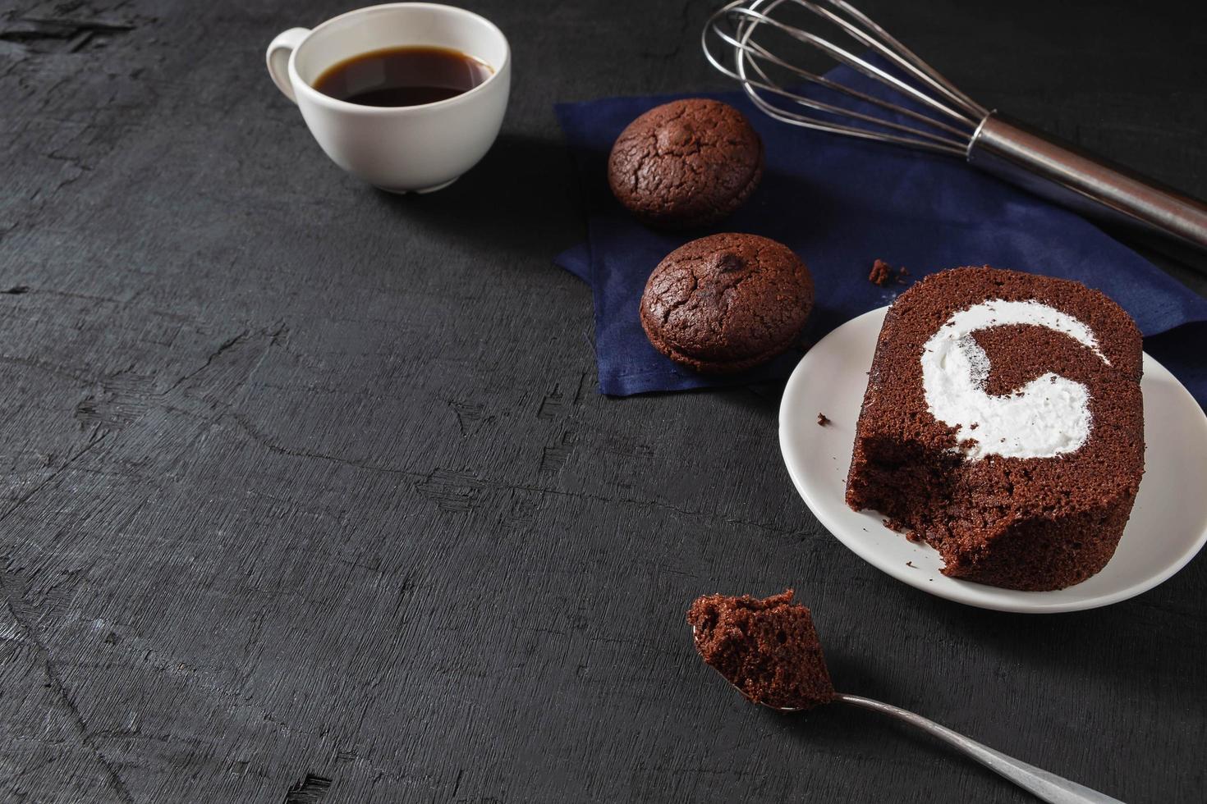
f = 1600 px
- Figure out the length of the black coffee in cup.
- Around 6.8 cm long.
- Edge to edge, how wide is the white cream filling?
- I'd estimate 5.1 cm.
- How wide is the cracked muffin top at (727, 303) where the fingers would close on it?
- That'd be about 5.9 cm.
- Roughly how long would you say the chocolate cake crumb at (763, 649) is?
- Somewhere around 4.8 cm.
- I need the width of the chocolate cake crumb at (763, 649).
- Roughly 3.2 cm.
